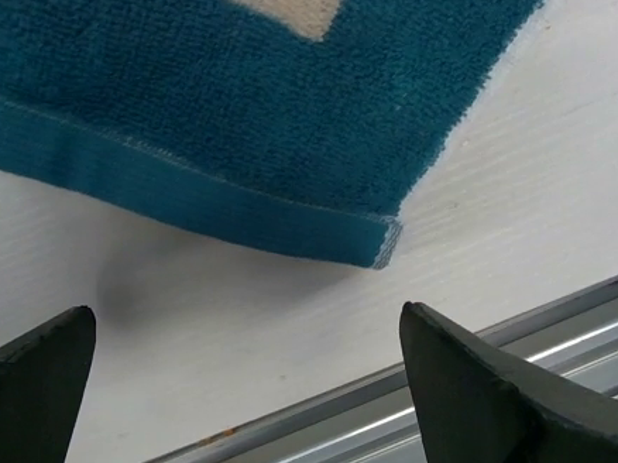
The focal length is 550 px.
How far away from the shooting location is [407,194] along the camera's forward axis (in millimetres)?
159

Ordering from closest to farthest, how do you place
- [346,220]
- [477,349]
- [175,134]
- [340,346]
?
[477,349], [175,134], [346,220], [340,346]

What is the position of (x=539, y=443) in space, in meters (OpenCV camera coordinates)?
(0.032, 0.029, 0.077)

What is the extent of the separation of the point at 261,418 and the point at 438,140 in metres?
0.11

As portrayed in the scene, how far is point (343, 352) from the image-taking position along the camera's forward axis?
0.19 metres

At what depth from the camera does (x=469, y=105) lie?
148mm

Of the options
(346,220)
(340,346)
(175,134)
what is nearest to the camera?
(175,134)

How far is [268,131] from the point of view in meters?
0.14

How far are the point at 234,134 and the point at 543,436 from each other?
0.09 m

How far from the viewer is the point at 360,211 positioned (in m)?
0.16

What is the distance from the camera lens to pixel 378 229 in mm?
162

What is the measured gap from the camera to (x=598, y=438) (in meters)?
0.07

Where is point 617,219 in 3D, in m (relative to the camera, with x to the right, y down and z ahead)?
(0.102, -0.004, 0.186)

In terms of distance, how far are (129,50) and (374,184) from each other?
0.239 ft

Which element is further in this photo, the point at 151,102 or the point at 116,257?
the point at 116,257

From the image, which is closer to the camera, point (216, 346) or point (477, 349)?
point (477, 349)

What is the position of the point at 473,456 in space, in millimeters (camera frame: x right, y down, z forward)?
(30, 41, 101)

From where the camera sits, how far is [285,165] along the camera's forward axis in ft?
0.47

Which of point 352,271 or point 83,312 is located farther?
point 352,271

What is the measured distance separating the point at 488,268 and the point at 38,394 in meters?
0.14

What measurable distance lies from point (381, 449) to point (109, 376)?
0.366ft

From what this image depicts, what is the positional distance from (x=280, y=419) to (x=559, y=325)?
109 mm

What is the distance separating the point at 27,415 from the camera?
0.10m
